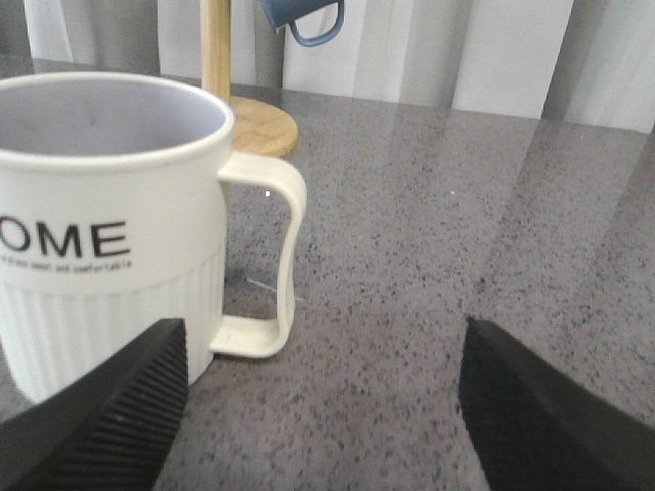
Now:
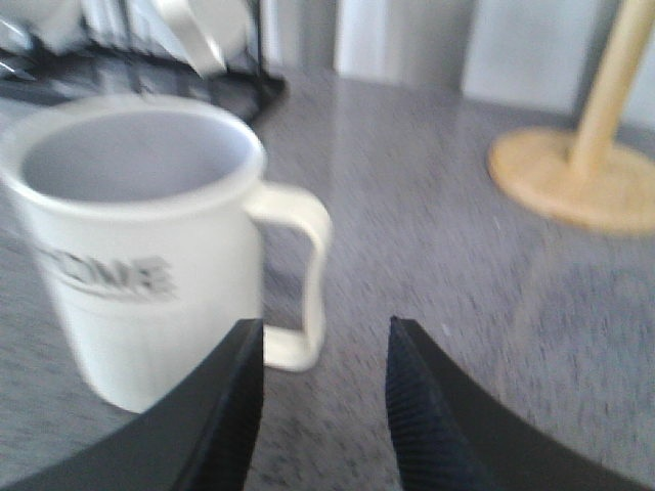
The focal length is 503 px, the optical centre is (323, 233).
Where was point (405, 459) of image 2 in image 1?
on the gripper
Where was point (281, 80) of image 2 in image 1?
out of view
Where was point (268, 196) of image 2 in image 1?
moved
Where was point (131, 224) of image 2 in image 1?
moved
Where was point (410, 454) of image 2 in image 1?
on the gripper
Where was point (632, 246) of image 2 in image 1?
hidden
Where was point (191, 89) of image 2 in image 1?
out of view
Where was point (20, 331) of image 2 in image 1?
out of view
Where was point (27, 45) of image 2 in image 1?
out of view
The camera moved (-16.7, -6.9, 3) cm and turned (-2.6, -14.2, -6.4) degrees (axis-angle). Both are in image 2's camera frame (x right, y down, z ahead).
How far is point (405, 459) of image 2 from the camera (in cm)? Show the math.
Same point in image 1: it moves with the camera, so can't triangulate
Estimated depth ≈ 9.8 cm
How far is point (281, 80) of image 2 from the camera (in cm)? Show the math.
Same point in image 1: out of view, so can't triangulate
Estimated depth ≈ 49.9 cm
